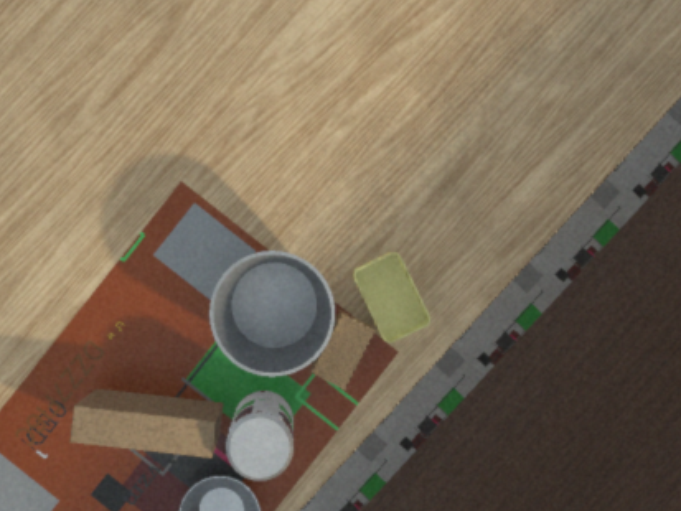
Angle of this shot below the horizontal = 86°
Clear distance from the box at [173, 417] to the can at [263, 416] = 1.4 centimeters
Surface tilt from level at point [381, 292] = 0°
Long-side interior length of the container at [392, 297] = 8.5 centimeters
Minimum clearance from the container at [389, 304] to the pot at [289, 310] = 3.9 centimeters
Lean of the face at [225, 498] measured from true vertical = 89°
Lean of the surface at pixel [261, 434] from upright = 90°
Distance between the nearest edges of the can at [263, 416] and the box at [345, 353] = 4.6 centimeters
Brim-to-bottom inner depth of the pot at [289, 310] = 10.0 centimeters
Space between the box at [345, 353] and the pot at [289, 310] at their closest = 1.1 centimeters
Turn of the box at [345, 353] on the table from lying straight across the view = 63°
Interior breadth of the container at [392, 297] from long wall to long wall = 5.3 centimeters
